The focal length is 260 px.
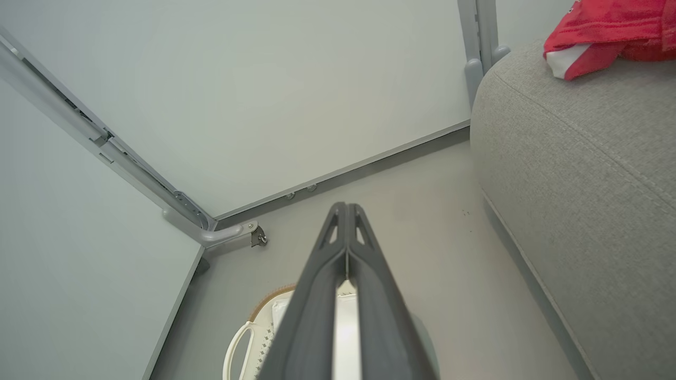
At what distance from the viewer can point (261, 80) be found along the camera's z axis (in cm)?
66.8

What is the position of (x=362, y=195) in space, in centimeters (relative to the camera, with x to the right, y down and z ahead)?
(7.7, -4.5, 85.3)

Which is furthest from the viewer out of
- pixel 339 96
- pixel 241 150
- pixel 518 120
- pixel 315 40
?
pixel 241 150

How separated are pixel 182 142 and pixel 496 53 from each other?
90.6cm

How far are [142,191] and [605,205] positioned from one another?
99.3cm

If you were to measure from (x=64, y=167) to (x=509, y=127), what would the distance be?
919 mm

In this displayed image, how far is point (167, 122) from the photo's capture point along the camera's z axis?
0.745 m

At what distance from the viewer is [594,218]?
0.707 feet

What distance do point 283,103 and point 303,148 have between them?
14.5 centimetres

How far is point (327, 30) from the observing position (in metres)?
0.593

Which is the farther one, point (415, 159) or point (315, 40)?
point (415, 159)

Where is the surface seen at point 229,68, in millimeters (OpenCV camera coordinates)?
(-279, -358, 648)

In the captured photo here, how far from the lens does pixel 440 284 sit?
54.3 cm

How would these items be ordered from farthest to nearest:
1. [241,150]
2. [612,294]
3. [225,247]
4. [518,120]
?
[225,247], [241,150], [518,120], [612,294]

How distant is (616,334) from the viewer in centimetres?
20.7

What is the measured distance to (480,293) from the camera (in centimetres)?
49.4

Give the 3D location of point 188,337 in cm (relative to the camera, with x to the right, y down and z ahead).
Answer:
(-46.0, 39.4, 76.7)

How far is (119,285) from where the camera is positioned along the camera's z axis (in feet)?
2.049

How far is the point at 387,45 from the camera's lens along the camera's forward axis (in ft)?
2.011

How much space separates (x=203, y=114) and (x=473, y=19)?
73.5 cm

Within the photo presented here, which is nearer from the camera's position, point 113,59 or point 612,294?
point 612,294

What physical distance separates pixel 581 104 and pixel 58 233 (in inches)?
36.54

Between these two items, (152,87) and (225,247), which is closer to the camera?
(152,87)
